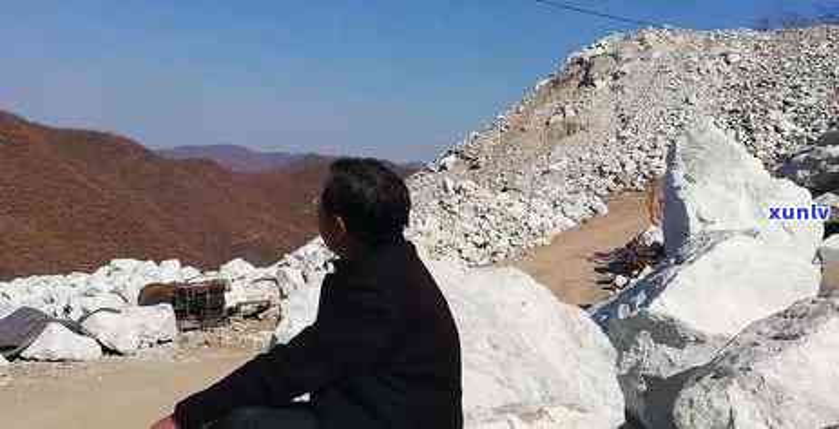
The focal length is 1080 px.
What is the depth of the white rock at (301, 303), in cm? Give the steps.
Opposite edges: (325, 272), (271, 344)
True span ≈ 48.9 cm
Apparent span = √((325 − 271)² + (344 − 272)²) = 90 px
Distance = focal length × true span ÷ apparent span = 1080 × 48.9 ÷ 90 = 586.8 cm
